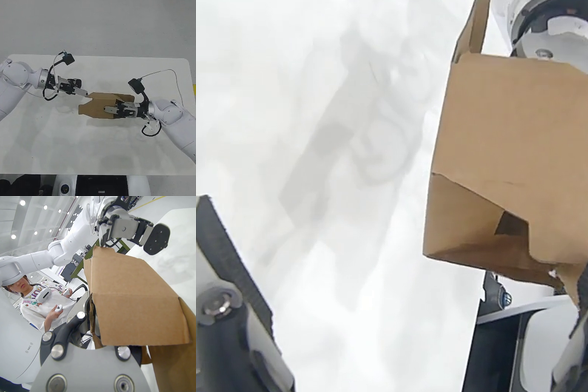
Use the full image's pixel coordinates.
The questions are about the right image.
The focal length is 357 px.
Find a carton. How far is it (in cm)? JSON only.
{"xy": [521, 152], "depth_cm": 15.6}
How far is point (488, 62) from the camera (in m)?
0.191
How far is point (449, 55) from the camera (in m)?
0.469
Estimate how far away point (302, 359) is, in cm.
25.1
